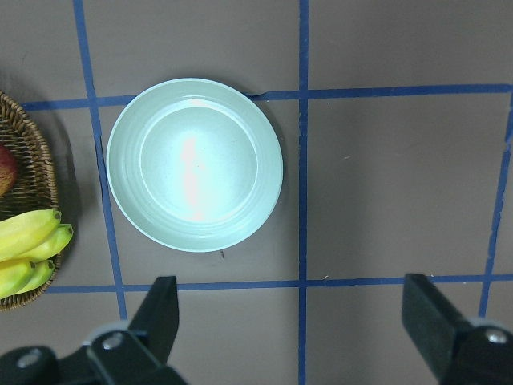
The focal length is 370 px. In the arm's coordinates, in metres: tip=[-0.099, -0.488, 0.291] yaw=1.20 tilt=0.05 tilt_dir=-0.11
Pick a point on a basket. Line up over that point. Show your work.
Basket: pixel (34, 190)
Spot straight below the gripper: (275, 165)
Gap right in the image ≈ -0.282 m
Gap up in the image ≈ -0.026 m
Image right, in the arm's axes = (cos(yaw), sin(yaw)) = (cos(1.20), sin(1.20)) = (0.362, 0.932)
Image up, in the arm's axes = (-sin(yaw), cos(yaw)) = (-0.932, 0.362)
Move = gap right * image right + gap up * image up = -0.282 * (0.362, 0.932) + (-0.026) * (-0.932, 0.362) = (-0.078, -0.272) m
Target = tip + move = (-0.099, -0.488) + (-0.078, -0.272) = (-0.177, -0.760) m
Length of the move = sqrt((-0.078)^2 + (-0.272)^2) = 0.283 m
Lined up to begin with (within 0.02 m)? 0.283 >= 0.02, so no
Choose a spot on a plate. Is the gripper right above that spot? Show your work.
Plate: pixel (195, 162)
Spot straight below the gripper: (275, 165)
Gap right in the image ≈ -0.093 m
Gap up in the image ≈ 0.002 m
Image right, in the arm's axes = (cos(yaw), sin(yaw)) = (cos(1.20), sin(1.20)) = (0.362, 0.932)
Image up, in the arm's axes = (-sin(yaw), cos(yaw)) = (-0.932, 0.362)
Move = gap right * image right + gap up * image up = -0.093 * (0.362, 0.932) + 0.002 * (-0.932, 0.362) = (-0.036, -0.086) m
Target = tip + move = (-0.099, -0.488) + (-0.036, -0.086) = (-0.135, -0.574) m
Length of the move = sqrt((-0.036)^2 + (-0.086)^2) = 0.093 m
Lined up (within 0.02 m)? 0.093 >= 0.02, so no
